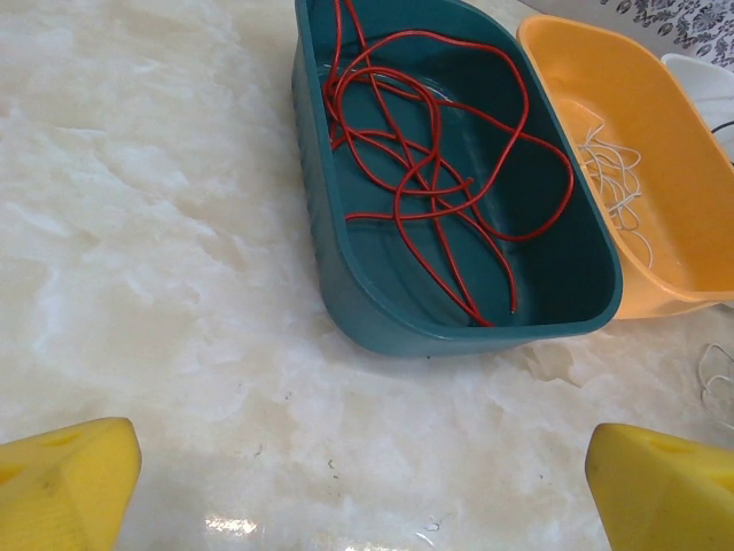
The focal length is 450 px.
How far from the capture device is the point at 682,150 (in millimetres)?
363

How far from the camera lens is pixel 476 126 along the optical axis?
1.102ft

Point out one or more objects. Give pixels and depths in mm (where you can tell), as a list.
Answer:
- pale whitish cable (614, 184)
- teal oblong plastic tray (344, 287): 194 mm
- thin red cable (420, 178)

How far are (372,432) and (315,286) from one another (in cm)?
8.1

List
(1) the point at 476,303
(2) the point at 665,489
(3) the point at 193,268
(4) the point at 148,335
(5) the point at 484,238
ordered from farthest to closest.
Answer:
(5) the point at 484,238 > (1) the point at 476,303 > (3) the point at 193,268 > (4) the point at 148,335 > (2) the point at 665,489

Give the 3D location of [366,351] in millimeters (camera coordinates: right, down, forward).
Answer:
(4, 38, 239)

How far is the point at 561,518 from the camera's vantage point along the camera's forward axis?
0.773 feet

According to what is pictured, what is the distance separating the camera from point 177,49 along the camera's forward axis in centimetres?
28.6

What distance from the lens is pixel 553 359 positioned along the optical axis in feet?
0.927

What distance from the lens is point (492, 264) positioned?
294mm

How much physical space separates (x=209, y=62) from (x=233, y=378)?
8.17 inches

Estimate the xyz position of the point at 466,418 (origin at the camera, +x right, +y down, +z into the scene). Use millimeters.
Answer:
(57, 75, 242)

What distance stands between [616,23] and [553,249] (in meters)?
0.394

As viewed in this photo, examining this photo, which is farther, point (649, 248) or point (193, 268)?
point (649, 248)

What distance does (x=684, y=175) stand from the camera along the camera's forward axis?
1.187 ft

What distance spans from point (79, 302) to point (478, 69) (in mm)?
298

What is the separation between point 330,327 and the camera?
238 millimetres

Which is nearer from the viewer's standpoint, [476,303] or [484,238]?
[476,303]
